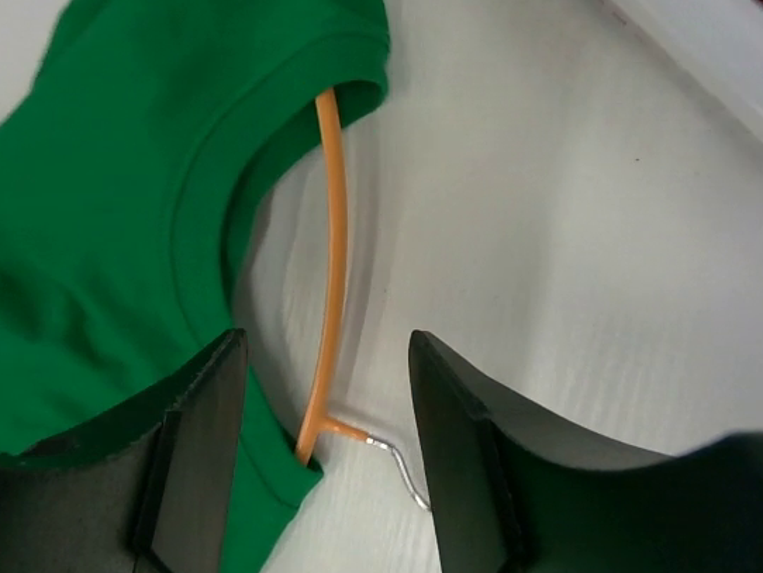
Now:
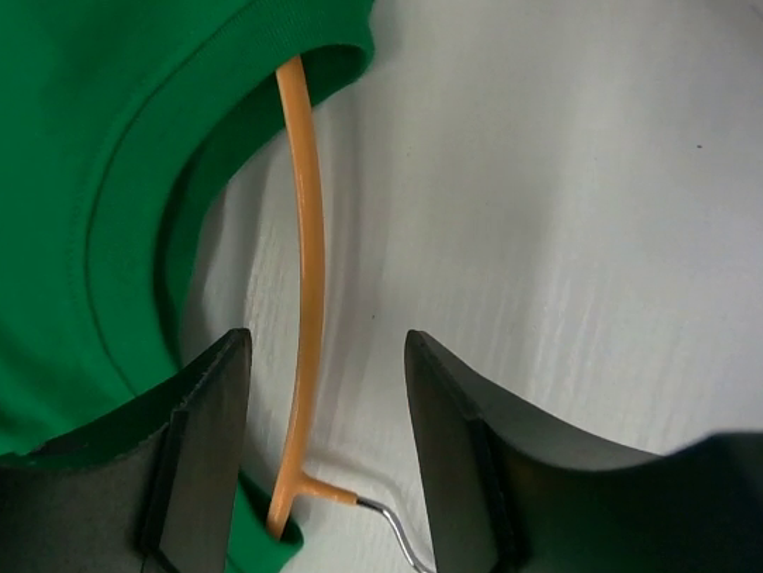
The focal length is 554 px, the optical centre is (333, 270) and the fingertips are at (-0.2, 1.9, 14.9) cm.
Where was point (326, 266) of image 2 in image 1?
[348, 255]
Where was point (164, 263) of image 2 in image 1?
[227, 239]
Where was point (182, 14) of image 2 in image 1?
[253, 57]
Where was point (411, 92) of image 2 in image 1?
[417, 117]
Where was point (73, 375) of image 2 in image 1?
[153, 322]
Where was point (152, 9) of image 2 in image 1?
[233, 53]
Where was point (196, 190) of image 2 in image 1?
[253, 185]
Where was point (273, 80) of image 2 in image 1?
[313, 105]
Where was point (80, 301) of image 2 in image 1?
[167, 259]
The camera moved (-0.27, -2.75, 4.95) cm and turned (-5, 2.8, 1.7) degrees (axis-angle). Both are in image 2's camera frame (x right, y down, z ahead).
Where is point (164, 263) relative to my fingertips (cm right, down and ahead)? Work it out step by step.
Match in image 1: (227, 239)
Lens distortion: small
With the camera's turn undone = (227, 239) rotated by (5, -2.8, -1.7) degrees = (196, 193)
Parallax in y = 193 - 263 = -70 px
Pixels from centre = 193 - 270 = -77 px
Depth = (focal length · move down - pixels from centre · move ahead) / parallax = (554 · (-2.75) - (-77) · 4.95) / (-70) = (-1523.5 - (-381.15)) / (-70) = -1142.35 / (-70) = 16.3 cm
Right of the camera = (x - centre x) · depth / focal length = (164 - 333) · 16.3 / 554 = -5.0 cm
Down from the camera = (y - centre y) · depth / focal length = (263 - 270) · 16.3 / 554 = -0.2 cm
Offset = (right, down, depth) - fingertips = (-5.0, -0.2, 16.3) - (-0.2, 1.9, 14.9) = (-4.8, -2.1, 1.4) cm
Between the fingers? no
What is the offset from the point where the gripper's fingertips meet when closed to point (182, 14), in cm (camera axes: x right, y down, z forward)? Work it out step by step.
Match in image 1: (253, 57)
Lens distortion: small
With the camera's turn undone = (253, 57) rotated by (5, -2.8, -1.7) degrees = (214, 0)
Parallax in x = 214 - 182 = 32 px
Pixels from centre = 214 - 333 = -119 px
Depth = (focal length · move right - pixels from centre · move ahead) / parallax = (554 · (-0.27) - (-119) · 4.95) / 32 = (-149.58 - (-589.05)) / 32 = 439.47 / 32 = 13.7 cm
Right of the camera = (x - centre x) · depth / focal length = (182 - 333) · 13.7 / 554 = -3.7 cm
Down from the camera = (y - centre y) · depth / focal length = (14 - 270) · 13.7 / 554 = -6.3 cm
Offset = (right, down, depth) - fingertips = (-3.7, -6.3, 13.7) - (-0.2, 1.9, 14.9) = (-3.5, -8.2, -1.2) cm
Between the fingers? no
